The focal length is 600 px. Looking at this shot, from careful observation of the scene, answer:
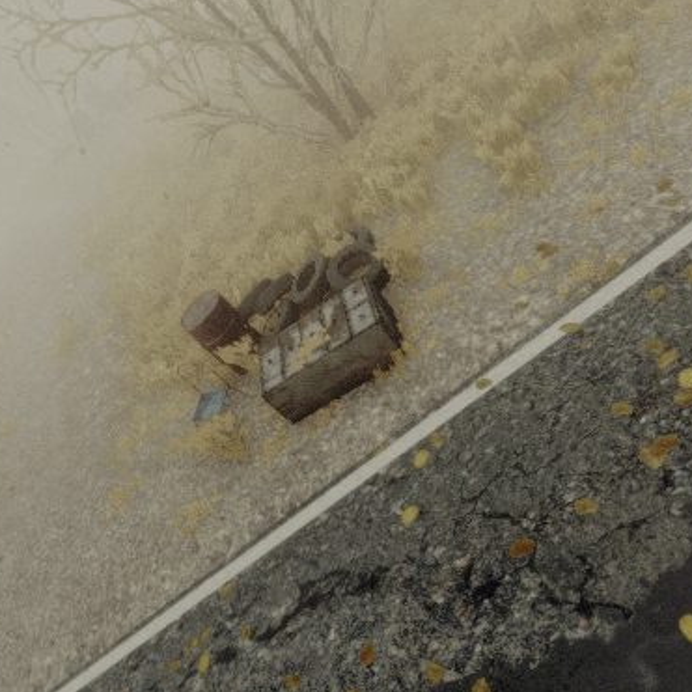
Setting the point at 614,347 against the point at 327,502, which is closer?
the point at 614,347

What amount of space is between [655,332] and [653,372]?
32cm

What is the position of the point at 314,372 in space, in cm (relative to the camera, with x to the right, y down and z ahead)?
(-31, 26, 547)

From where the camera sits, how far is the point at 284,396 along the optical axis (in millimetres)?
5587

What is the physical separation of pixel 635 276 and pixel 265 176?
6873mm

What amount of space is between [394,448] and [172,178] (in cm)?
1048

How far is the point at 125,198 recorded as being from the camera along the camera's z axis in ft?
47.0

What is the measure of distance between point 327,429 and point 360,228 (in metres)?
2.65

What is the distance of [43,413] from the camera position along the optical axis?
10.5m

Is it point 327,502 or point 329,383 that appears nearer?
point 327,502

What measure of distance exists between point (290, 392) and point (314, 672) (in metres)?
2.57

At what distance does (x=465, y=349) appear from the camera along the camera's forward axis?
205 inches

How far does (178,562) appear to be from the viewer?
5431 mm

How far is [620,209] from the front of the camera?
5302 millimetres

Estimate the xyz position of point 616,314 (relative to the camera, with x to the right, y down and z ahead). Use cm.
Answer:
(180, -17, 440)

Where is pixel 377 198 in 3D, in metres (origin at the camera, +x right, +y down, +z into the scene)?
(0.32, -1.66, 7.44)

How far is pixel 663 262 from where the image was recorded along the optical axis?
4501 mm

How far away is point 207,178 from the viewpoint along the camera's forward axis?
1133 cm

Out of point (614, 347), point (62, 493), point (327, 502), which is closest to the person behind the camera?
point (614, 347)

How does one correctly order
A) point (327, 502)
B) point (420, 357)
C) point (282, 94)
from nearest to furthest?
1. point (327, 502)
2. point (420, 357)
3. point (282, 94)

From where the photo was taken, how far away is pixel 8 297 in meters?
18.2

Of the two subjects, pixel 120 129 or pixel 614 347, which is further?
pixel 120 129

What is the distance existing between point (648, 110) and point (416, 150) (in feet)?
8.00
